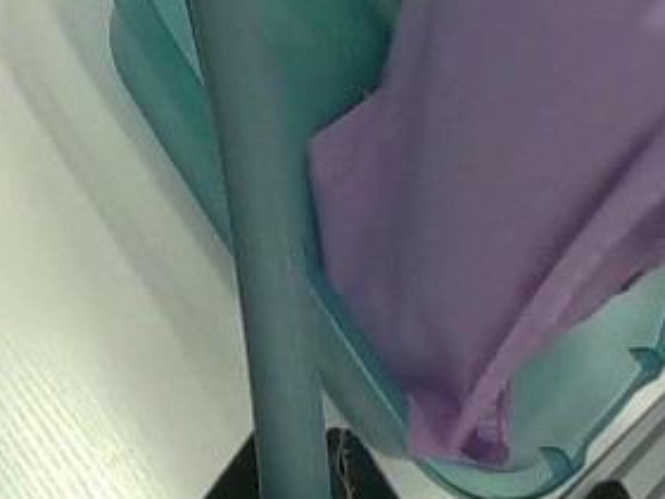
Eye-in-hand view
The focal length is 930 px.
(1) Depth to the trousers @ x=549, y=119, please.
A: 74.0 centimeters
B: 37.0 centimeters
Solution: B: 37.0 centimeters
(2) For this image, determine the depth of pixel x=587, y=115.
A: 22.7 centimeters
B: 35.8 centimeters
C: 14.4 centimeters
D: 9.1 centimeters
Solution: B: 35.8 centimeters
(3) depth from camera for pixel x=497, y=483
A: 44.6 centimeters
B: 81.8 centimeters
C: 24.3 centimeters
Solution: A: 44.6 centimeters
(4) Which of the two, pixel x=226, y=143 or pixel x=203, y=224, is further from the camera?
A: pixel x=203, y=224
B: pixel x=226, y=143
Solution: A: pixel x=203, y=224
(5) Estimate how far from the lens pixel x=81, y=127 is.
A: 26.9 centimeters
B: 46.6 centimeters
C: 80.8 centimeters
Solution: B: 46.6 centimeters
